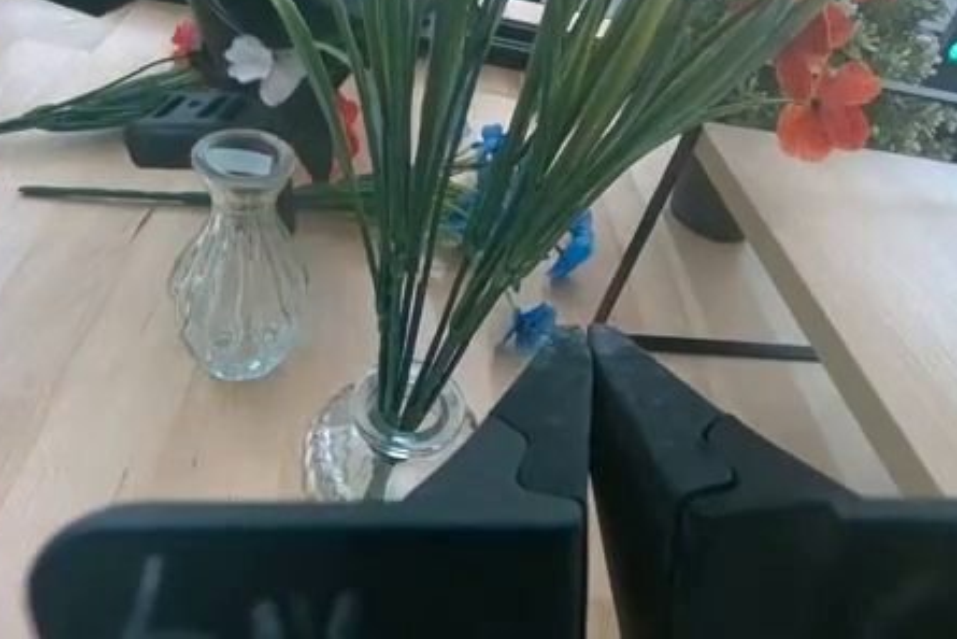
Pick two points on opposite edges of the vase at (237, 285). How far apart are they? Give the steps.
Physical span ≈ 11.4 cm
Endpoints: (237, 130), (237, 379)
Apparent span = 379 - 130 = 249 px
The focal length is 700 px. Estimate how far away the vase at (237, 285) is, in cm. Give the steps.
Depth = focal length × physical span / apparent span = 700 × 11.4 / 249 = 32.0 cm
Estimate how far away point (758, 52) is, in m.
0.173
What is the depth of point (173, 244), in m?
0.374
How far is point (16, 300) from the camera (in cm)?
32.3
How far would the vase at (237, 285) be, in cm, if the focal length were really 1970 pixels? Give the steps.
Depth = focal length × physical span / apparent span = 1970 × 11.4 / 249 = 90.2 cm
